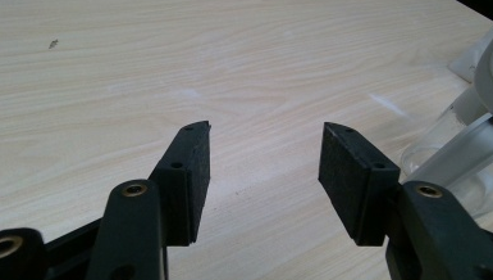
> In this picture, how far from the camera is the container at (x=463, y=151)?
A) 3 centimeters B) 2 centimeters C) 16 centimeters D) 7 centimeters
C)
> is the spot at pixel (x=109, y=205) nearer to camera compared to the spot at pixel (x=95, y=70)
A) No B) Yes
B)
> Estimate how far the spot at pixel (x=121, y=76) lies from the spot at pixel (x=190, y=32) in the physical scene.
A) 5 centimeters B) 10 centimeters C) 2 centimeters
B)
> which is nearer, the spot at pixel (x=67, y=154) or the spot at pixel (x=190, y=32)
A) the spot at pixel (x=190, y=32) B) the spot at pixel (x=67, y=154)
B)
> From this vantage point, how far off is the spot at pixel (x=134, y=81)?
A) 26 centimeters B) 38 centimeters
A)
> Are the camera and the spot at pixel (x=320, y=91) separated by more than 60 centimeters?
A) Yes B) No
B)
